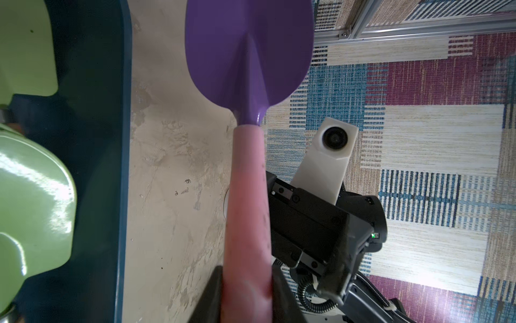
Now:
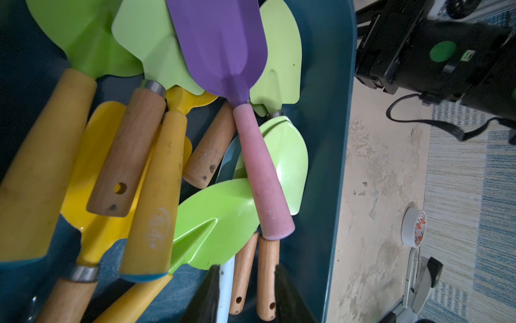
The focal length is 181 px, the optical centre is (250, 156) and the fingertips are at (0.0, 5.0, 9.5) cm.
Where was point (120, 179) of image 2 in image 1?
out of view
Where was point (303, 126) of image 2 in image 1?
[73, 132]
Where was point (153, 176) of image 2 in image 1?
out of view
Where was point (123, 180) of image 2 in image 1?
out of view
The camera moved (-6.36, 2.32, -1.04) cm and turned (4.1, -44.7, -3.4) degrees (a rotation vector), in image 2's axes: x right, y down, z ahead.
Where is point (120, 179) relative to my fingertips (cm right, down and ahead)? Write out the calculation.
Match in image 1: out of view, so can't triangulate
Estimated depth: about 11.2 cm
Right of the camera = (x - centre x) * depth / focal length = (120 - 250) * 11.2 / 181 = -8.0 cm
Down from the camera = (y - centre y) * depth / focal length = (179 - 156) * 11.2 / 181 = 1.4 cm
From the fingertips = (right, down, depth) - fingertips = (-8.0, 1.4, 11.2) - (0.0, 5.0, 9.5) = (-8.0, -3.6, 1.7) cm
Would the fingertips close on that exact spot? no
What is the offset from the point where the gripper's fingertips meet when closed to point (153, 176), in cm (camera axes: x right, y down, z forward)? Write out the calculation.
Match in image 1: out of view, so can't triangulate
Estimated depth: about 11.7 cm
Right of the camera = (x - centre x) * depth / focal length = (153 - 250) * 11.7 / 181 = -6.3 cm
Down from the camera = (y - centre y) * depth / focal length = (176 - 156) * 11.7 / 181 = 1.3 cm
From the fingertips = (right, down, depth) - fingertips = (-6.3, 1.3, 11.7) - (0.0, 5.0, 9.5) = (-6.3, -3.7, 2.2) cm
Would the fingertips close on that exact spot? no
